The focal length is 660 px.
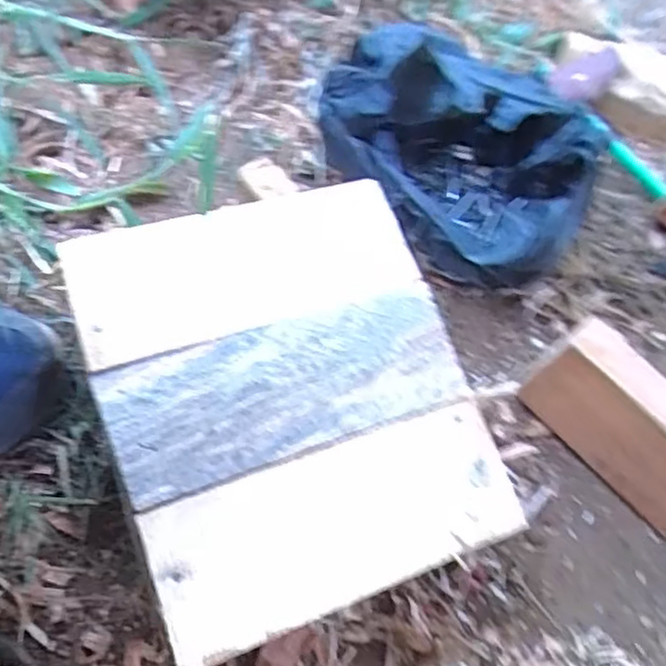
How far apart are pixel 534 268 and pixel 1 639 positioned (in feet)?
1.587

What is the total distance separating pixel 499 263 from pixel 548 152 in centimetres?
10.6

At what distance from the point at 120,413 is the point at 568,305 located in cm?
43.1

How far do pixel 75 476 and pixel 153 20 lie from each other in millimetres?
400

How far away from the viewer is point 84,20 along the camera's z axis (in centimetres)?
58.7

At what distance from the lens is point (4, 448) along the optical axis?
1.548 ft

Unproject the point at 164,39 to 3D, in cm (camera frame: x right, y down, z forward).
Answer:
(-15.1, -26.3, 59.5)

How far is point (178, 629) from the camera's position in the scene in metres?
0.368

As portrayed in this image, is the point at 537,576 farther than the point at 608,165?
No

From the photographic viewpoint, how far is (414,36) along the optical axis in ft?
1.920

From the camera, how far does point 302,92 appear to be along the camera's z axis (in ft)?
1.997

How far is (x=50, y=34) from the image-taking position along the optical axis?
59.2cm

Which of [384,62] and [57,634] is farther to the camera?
[384,62]

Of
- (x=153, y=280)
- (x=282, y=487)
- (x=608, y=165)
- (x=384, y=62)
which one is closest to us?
(x=282, y=487)

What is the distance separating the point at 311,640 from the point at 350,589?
103 mm

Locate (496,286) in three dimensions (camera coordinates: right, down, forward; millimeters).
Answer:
(151, -43, 614)

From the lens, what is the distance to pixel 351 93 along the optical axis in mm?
548

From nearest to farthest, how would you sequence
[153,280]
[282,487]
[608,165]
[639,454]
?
[282,487], [153,280], [639,454], [608,165]

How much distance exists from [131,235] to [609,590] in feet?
1.476

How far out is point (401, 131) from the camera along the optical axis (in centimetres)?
61.7

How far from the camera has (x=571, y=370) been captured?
50.4cm

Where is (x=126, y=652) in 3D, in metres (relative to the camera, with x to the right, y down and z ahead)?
(-0.139, 0.215, 0.446)

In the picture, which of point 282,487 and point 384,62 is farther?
point 384,62
